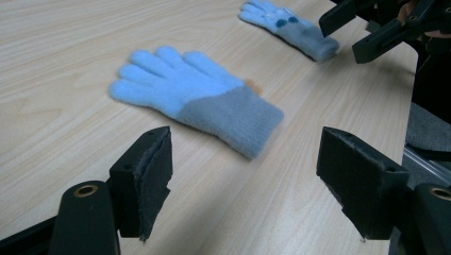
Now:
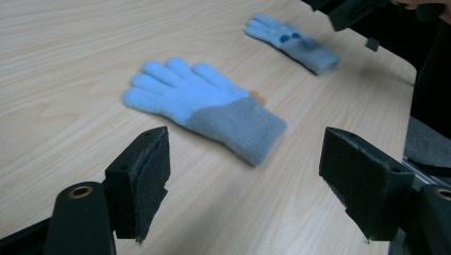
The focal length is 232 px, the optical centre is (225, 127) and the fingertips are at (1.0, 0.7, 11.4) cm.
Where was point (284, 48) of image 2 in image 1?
[281, 33]
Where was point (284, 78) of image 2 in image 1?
[281, 65]
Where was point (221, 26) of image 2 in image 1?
[214, 11]
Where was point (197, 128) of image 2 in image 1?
[189, 120]
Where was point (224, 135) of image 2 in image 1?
[218, 127]
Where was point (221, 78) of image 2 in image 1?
[214, 66]
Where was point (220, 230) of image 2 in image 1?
[215, 227]
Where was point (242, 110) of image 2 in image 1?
[236, 100]
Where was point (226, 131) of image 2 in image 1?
[219, 123]
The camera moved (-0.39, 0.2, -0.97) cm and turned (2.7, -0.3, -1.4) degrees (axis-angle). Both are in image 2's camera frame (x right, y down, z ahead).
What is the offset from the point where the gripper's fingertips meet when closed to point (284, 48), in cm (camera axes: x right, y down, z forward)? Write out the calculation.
Match in image 1: (281, 33)
Lens distortion: small
Without the rotation = (281, 33) rotated by (-2.7, 0.3, 1.4) degrees = (283, 47)
Disparity in x = 283 - 284 = -1 px, too small to triangulate
Depth ≈ 29.9 cm
Right of the camera = (x - centre x) * depth / focal length = (284 - 225) * 29.9 / 232 = 7.6 cm
Down from the camera = (y - centre y) * depth / focal length = (48 - 127) * 29.9 / 232 = -10.2 cm
Offset = (right, down, depth) - fingertips = (7.6, -10.2, 29.9) - (1.0, 0.7, 11.4) = (6.6, -10.9, 18.5) cm
Between the fingers? no
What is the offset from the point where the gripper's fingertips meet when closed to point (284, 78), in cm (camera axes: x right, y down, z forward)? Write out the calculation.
Match in image 1: (281, 65)
Lens distortion: small
Without the rotation = (281, 65) rotated by (-2.7, 0.3, 1.4) degrees = (283, 78)
Disparity in x = 283 - 284 = -1 px, too small to triangulate
Depth ≈ 26.9 cm
Right of the camera = (x - centre x) * depth / focal length = (284 - 225) * 26.9 / 232 = 6.8 cm
Down from the camera = (y - centre y) * depth / focal length = (78 - 127) * 26.9 / 232 = -5.7 cm
Offset = (right, down, depth) - fingertips = (6.8, -5.7, 26.9) - (1.0, 0.7, 11.4) = (5.8, -6.4, 15.5) cm
Between the fingers? no
